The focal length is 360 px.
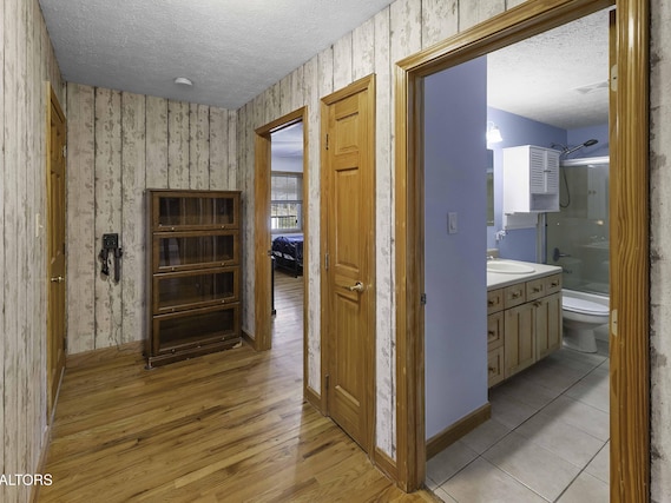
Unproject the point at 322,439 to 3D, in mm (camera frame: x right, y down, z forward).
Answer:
(-79, 1115, 2129)

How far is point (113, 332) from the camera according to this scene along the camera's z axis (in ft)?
10.7

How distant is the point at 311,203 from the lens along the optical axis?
247 cm

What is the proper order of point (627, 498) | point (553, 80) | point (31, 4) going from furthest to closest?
point (553, 80)
point (31, 4)
point (627, 498)

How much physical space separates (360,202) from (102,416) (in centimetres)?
217

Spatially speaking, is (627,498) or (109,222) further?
(109,222)

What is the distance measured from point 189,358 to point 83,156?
2.00 meters

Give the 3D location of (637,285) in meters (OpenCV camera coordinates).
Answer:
(0.82, 0.09, 1.01)

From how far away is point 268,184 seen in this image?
3.42 m

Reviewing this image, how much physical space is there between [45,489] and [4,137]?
163cm

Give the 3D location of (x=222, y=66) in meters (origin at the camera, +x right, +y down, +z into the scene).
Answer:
(-0.83, -1.35, 2.61)

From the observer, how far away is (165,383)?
2.79m

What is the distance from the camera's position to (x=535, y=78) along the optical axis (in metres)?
2.93

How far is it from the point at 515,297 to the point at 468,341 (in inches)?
28.8

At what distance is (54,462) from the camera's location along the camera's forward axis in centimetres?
186

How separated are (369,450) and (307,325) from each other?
2.95 feet

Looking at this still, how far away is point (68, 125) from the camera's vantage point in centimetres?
296

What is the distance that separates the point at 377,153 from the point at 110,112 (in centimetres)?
265

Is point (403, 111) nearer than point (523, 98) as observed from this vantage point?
Yes

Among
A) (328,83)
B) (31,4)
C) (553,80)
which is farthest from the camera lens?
(553,80)

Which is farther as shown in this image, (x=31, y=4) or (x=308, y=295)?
(x=308, y=295)

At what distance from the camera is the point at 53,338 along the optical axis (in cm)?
236

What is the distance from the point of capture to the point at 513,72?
280 cm
